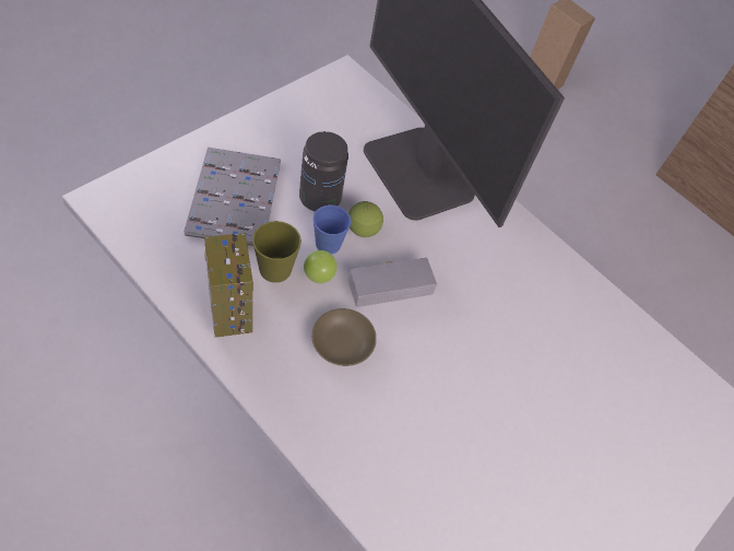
<question>Could you check if the cup @ (276, 246) is closer to the camera than 200 cm? (yes/no)</question>
<answer>yes</answer>
<question>Could you check if the monitor @ (461, 106) is closer to the camera than 260 cm? (yes/no)</question>
<answer>yes</answer>
<question>Could you check if the point at (214, 326) is closer to the camera than 300 cm? (yes/no)</question>
<answer>yes</answer>
